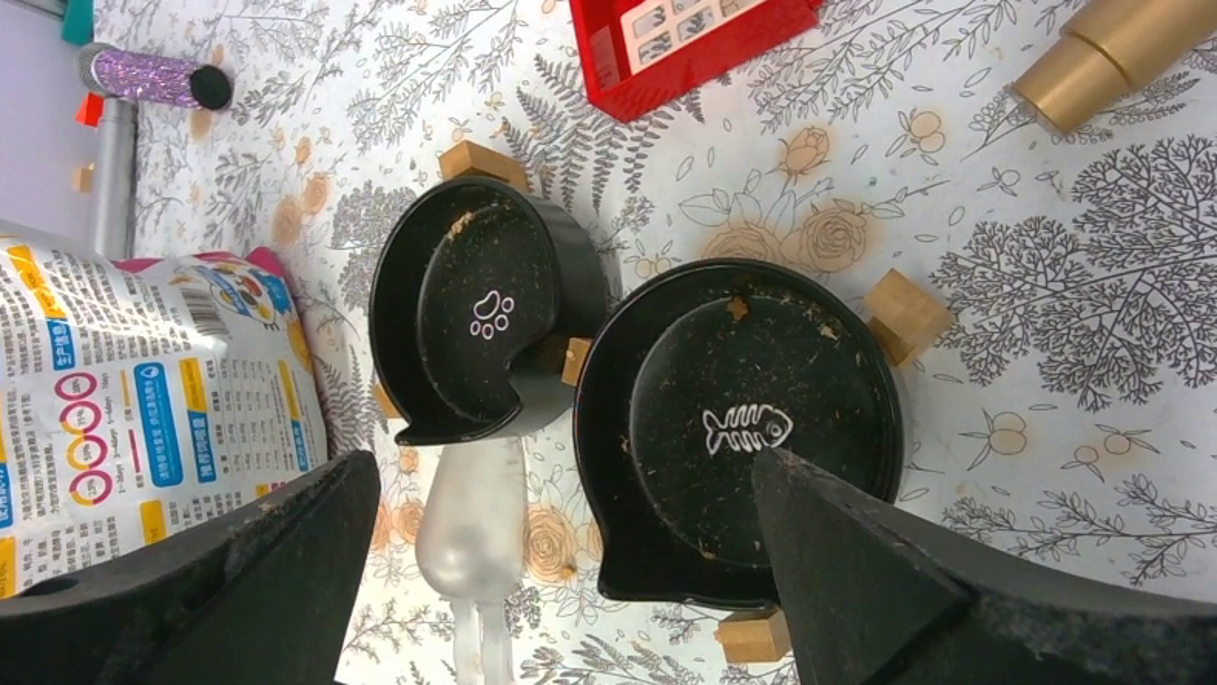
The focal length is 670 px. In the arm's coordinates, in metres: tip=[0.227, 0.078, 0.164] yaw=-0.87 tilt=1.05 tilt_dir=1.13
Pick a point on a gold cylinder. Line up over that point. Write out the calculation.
Gold cylinder: at (1128, 37)
Where the gripper would land: (778, 433)
Offset right in the picture: about 0.108 m
Offset up in the picture: about 0.119 m
Picture right, in the arm's axes = (cos(yaw), sin(yaw)) = (cos(-0.87), sin(-0.87)) = (0.645, -0.764)
Picture up, in the arm's axes = (-sin(yaw), cos(yaw)) = (0.764, 0.645)
Move = offset right * picture right + offset up * picture up = 0.108 * (0.645, -0.764) + 0.119 * (0.764, 0.645) = (0.161, -0.006) m
Target = tip + move = (0.227, 0.078) + (0.161, -0.006) = (0.388, 0.072) m
Distance to move = sqrt(0.161^2 + (-0.006)^2) = 0.161 m
Lined up already (within 0.02 m)? 0.161 >= 0.02, so no
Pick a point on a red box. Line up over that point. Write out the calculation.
Red box: at (623, 93)
Where the gripper would land: (778, 433)
Offset right in the picture: about -0.069 m
Offset up in the picture: about 0.154 m
Picture right, in the arm's axes = (cos(yaw), sin(yaw)) = (cos(-0.87), sin(-0.87)) = (0.645, -0.764)
Picture up, in the arm's axes = (-sin(yaw), cos(yaw)) = (0.764, 0.645)
Move = offset right * picture right + offset up * picture up = -0.069 * (0.645, -0.764) + 0.154 * (0.764, 0.645) = (0.073, 0.152) m
Target = tip + move = (0.227, 0.078) + (0.073, 0.152) = (0.300, 0.230) m
Distance to move = sqrt(0.073^2 + 0.152^2) = 0.169 m
Lined up already (within 0.02 m)? 0.169 >= 0.02, so no
